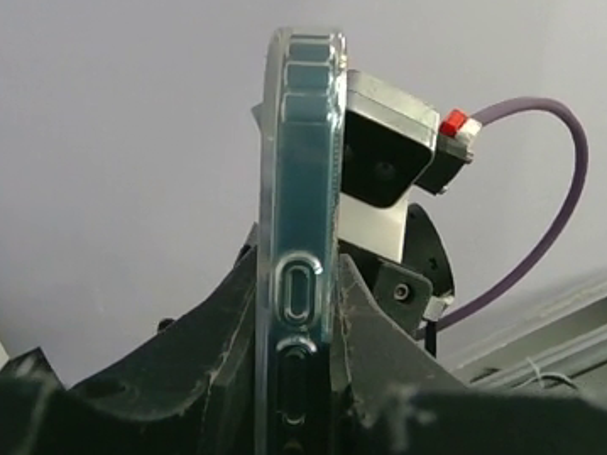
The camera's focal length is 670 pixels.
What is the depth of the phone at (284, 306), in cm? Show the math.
Physical size: about 1.0 cm
Edges: (257, 305), (333, 308)
Apparent size = sqrt((333 - 257)^2 + (308 - 305)^2) = 76 px
Distance from the camera = focal length * physical size / apparent size = 670 * 1.0 / 76 = 8.8 cm
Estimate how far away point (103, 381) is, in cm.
7.5
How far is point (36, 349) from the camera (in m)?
0.86
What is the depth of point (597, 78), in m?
0.90
